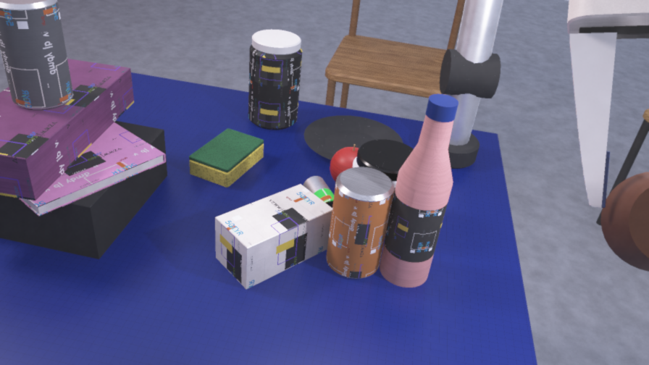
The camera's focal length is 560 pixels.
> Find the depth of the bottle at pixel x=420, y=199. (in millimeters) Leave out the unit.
592
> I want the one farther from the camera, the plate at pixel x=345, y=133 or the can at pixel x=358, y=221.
plate
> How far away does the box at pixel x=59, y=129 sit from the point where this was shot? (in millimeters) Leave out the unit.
611
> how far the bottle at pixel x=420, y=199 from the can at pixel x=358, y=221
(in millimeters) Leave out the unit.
72
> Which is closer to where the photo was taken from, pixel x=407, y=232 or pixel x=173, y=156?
pixel x=407, y=232
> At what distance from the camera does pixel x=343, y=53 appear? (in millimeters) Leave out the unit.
1994
